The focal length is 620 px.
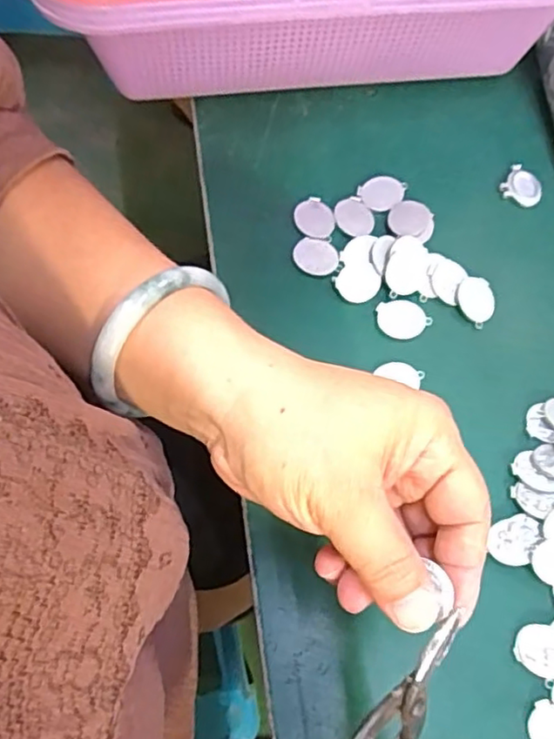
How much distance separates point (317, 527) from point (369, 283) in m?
0.174

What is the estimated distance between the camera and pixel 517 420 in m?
0.318

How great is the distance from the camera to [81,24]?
300 mm

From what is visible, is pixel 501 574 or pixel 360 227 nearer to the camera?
pixel 501 574

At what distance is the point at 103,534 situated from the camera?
0.590 ft

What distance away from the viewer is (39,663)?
0.159m

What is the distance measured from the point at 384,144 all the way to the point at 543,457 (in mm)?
206

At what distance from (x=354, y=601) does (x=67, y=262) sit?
168mm

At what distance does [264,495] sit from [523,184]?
27.1 centimetres

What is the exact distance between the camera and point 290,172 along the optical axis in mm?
370

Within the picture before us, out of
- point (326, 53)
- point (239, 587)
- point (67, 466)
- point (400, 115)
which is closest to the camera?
point (67, 466)

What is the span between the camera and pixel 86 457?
182mm

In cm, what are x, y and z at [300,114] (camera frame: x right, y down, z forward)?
(1.4, -15.3, 39.0)

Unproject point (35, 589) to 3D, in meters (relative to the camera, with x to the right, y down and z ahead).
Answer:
(-0.062, 0.057, 0.155)

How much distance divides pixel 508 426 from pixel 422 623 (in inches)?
5.73

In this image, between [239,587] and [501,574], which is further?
[239,587]

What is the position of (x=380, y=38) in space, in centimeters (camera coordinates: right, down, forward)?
(5.5, -17.5, 34.5)

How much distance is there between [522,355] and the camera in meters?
0.334

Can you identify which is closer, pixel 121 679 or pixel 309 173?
pixel 121 679

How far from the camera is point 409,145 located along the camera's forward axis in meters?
0.385

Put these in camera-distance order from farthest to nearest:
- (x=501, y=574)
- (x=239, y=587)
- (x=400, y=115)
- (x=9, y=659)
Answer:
1. (x=239, y=587)
2. (x=400, y=115)
3. (x=501, y=574)
4. (x=9, y=659)

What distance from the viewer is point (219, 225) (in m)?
0.357

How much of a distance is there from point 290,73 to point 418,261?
0.439ft
